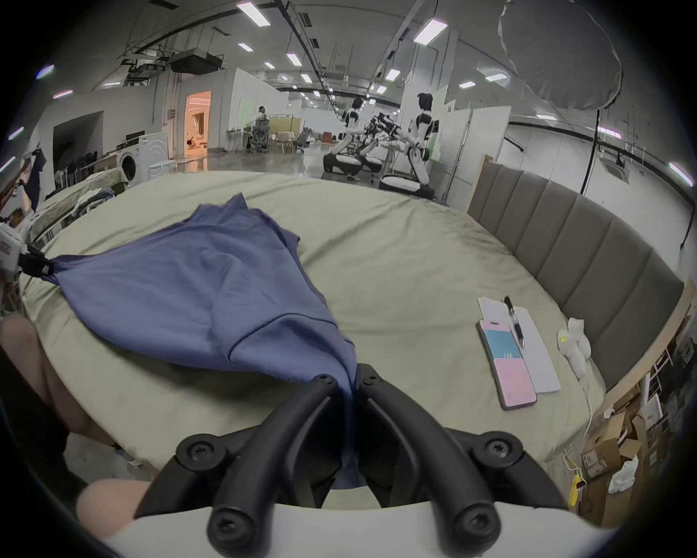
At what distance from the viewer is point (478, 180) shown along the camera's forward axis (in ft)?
2.998

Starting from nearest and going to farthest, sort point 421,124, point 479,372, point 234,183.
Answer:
point 479,372 < point 234,183 < point 421,124

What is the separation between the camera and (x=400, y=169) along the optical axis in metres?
5.079

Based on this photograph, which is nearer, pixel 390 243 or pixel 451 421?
pixel 451 421

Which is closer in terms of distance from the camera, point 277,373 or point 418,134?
point 277,373

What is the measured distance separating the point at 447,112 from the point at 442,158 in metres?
1.064

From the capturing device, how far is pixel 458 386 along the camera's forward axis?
0.697ft

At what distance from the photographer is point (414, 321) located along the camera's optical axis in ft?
0.963

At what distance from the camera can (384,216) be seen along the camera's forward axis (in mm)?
644

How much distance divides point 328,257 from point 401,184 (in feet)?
7.621

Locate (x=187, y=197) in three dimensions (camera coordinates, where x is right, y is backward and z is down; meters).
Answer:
(-0.568, -0.546, -0.288)

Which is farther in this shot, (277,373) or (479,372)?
(479,372)

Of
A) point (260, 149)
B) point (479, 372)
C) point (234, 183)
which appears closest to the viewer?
point (479, 372)

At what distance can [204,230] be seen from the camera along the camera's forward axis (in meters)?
0.362

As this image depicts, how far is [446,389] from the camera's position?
0.208 metres

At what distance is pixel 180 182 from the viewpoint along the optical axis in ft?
2.373

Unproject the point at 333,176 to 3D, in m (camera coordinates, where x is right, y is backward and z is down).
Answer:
(-0.262, -3.437, -1.848)

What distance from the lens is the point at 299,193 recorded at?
0.697 meters

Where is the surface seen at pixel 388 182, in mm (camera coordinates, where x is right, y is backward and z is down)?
(506, -2362, -1201)

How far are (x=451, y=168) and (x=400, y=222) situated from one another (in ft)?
10.511

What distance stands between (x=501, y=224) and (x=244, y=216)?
0.975 m

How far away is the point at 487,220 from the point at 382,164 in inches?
174.43

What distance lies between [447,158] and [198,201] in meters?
3.767
